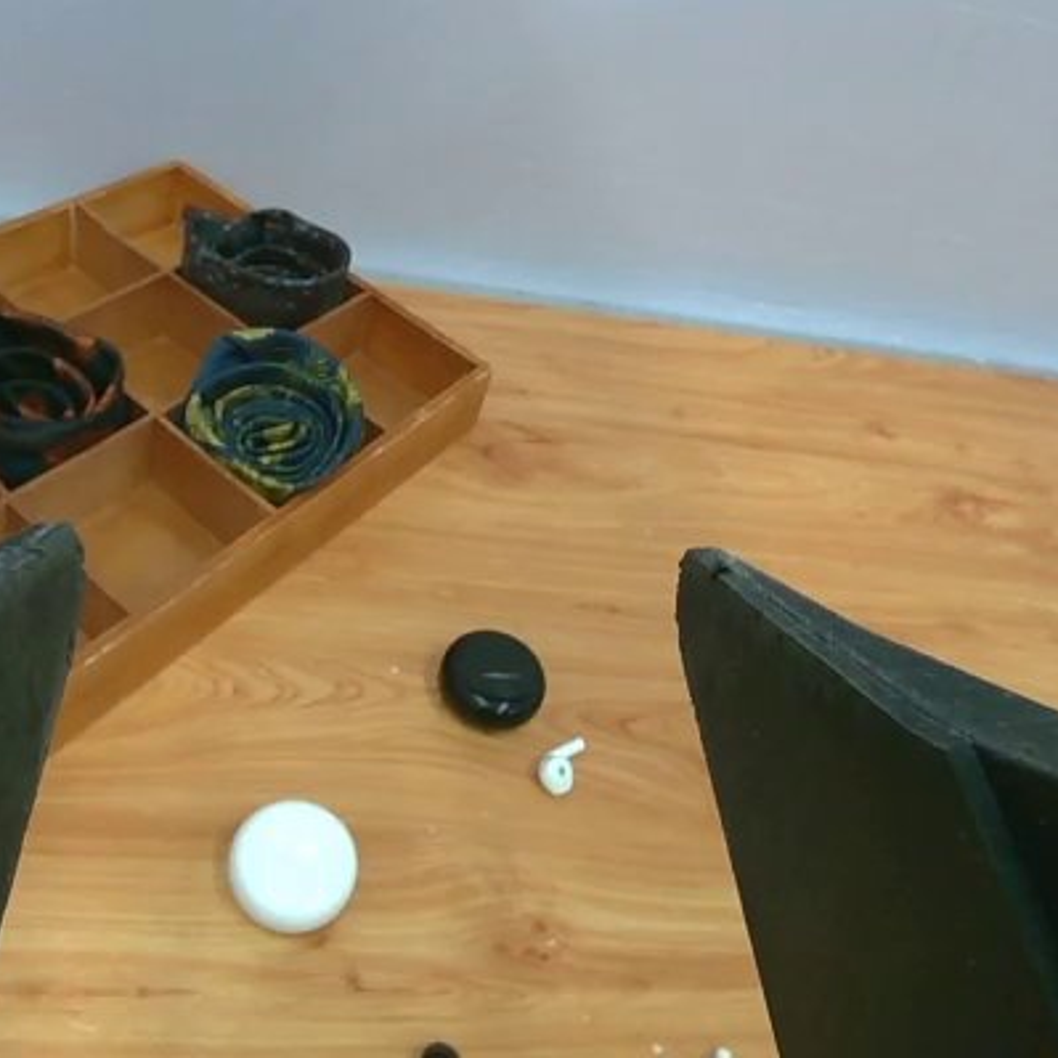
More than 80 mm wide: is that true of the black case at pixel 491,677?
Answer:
no
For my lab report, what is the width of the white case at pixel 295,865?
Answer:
approx. 48 mm
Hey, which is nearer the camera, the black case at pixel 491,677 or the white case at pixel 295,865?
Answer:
the white case
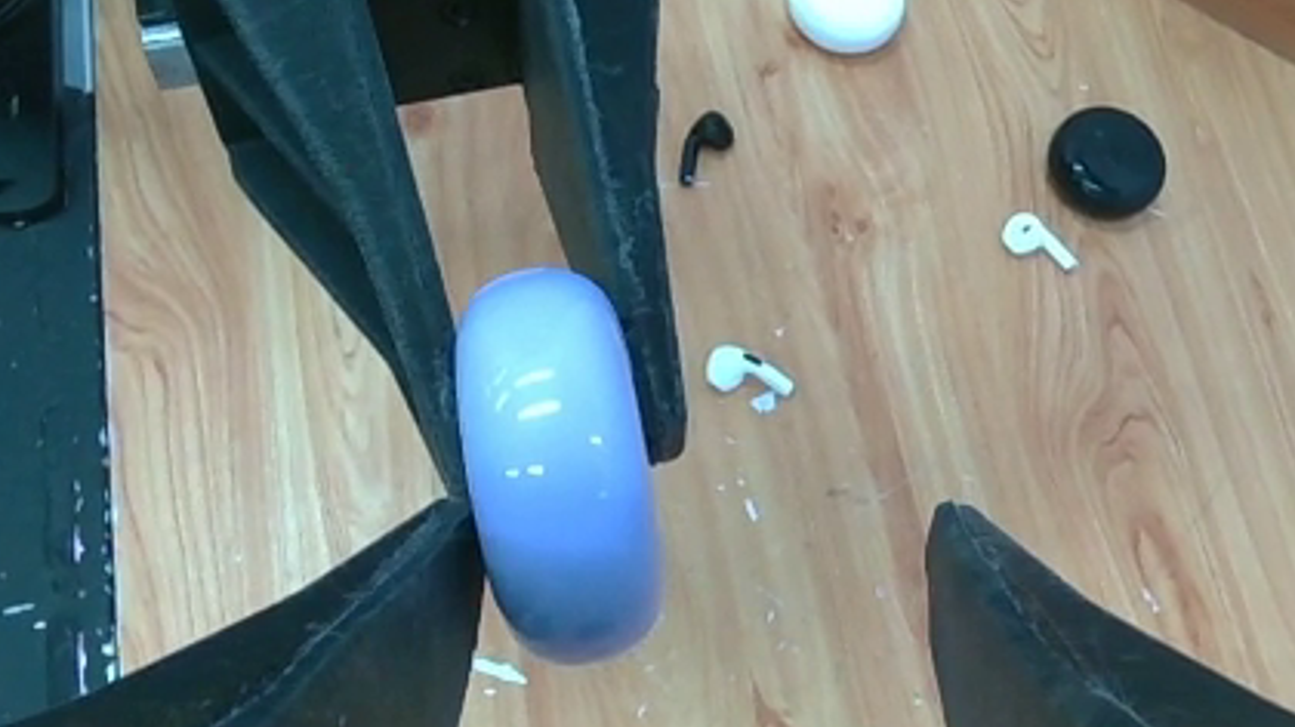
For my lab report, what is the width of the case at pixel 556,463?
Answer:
approx. 21 mm
